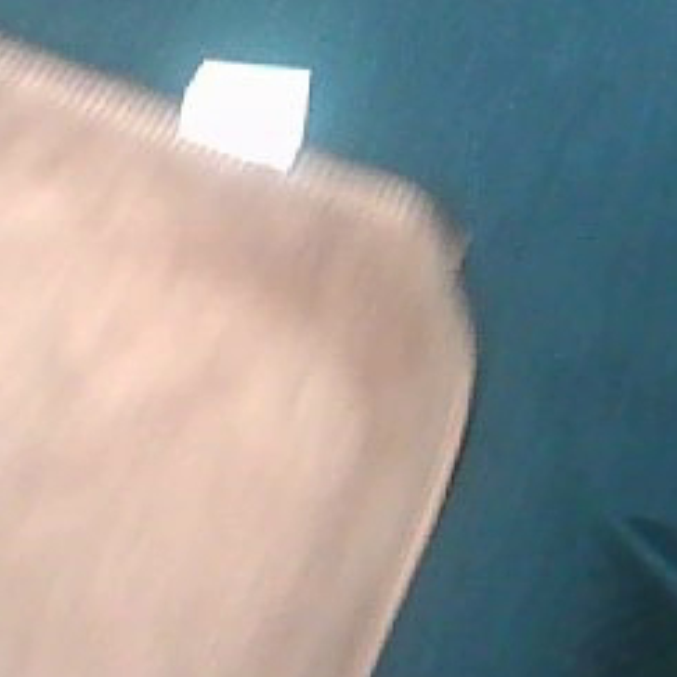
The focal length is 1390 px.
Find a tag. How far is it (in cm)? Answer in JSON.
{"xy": [246, 110], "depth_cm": 32.2}
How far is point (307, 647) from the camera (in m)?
0.280
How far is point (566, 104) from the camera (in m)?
0.323
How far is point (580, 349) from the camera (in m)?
0.303
